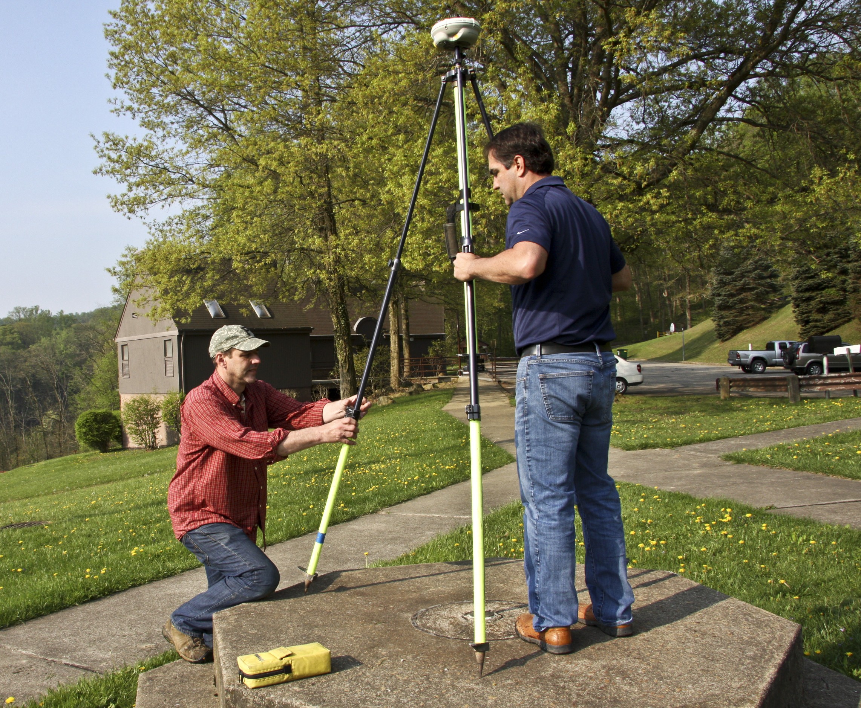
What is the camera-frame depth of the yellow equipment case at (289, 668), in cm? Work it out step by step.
Opposite edges: (238, 674), (330, 654)
True size parallel to the image plane ≈ 34.6 cm
Size in the image = √((330 - 238)² + (674 - 654)²) = 94 px
Focal length ≈ 720 px
Depth = focal length · true size / size in the image = 720 · 34.6 / 94 = 265.0 cm
